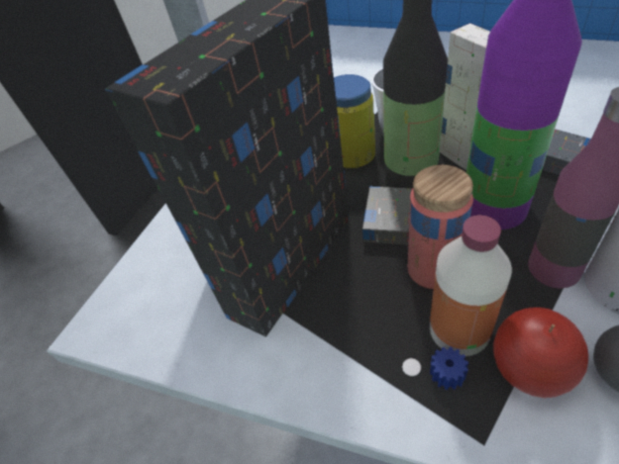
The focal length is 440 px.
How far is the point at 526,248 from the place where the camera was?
532 mm

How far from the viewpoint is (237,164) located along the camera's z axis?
0.36m

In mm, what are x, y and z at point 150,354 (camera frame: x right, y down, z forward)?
(-177, 137, 512)

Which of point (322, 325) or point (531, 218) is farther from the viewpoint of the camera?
point (531, 218)

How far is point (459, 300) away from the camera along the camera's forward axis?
0.39 meters

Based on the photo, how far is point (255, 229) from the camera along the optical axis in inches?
16.36

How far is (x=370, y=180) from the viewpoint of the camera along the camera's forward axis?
25.85 inches

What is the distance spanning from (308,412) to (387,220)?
0.25 metres

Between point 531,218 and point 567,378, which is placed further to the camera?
point 531,218

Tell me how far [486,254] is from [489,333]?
0.12 m

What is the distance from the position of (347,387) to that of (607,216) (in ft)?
1.01

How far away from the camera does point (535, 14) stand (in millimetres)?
380

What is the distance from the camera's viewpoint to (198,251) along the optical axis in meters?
0.43

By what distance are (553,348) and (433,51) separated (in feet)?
1.08

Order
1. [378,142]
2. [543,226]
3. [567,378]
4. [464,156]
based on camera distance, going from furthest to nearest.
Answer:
1. [378,142]
2. [464,156]
3. [543,226]
4. [567,378]

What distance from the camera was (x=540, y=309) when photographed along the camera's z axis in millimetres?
403

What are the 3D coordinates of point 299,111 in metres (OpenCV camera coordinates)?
(-0.009, -0.114, 0.418)
